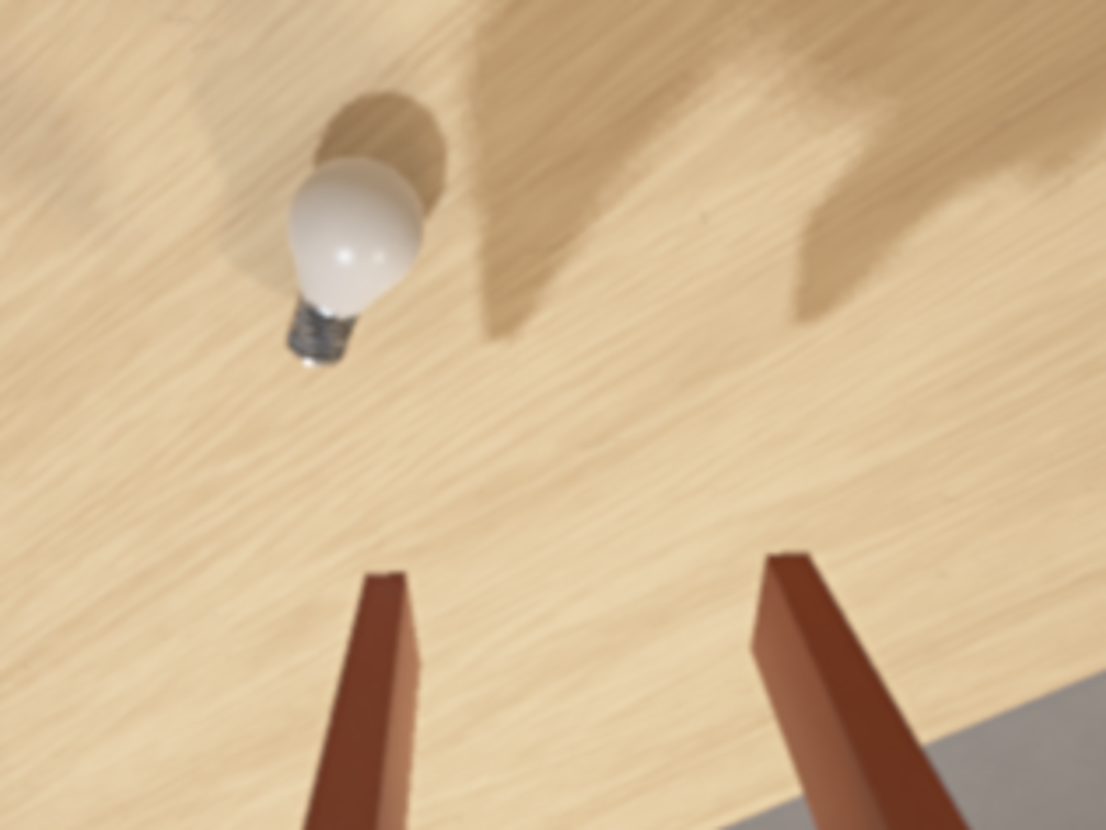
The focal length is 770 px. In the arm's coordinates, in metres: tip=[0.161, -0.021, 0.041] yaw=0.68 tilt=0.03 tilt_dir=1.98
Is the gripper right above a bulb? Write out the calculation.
Bulb: pixel (348, 250)
Spot straight below the gripper: (553, 418)
Error right in the picture ~ -0.035 m
Error up in the picture ~ 0.049 m
Picture right, in the arm's axes = (cos(yaw), sin(yaw)) = (cos(0.68), sin(0.68)) = (0.778, 0.629)
Picture up, in the arm's axes = (-sin(yaw), cos(yaw)) = (-0.629, 0.778)
Move = error right * picture right + error up * picture up = -0.035 * (0.778, 0.629) + 0.049 * (-0.629, 0.778) = (-0.058, 0.016) m
Target = tip + move = (0.161, -0.021) + (-0.058, 0.016) = (0.103, -0.005) m
Length of the move = sqrt((-0.058)**2 + 0.016**2) = 0.060 m
Lined up (within 0.02 m)? 0.060 >= 0.02, so no
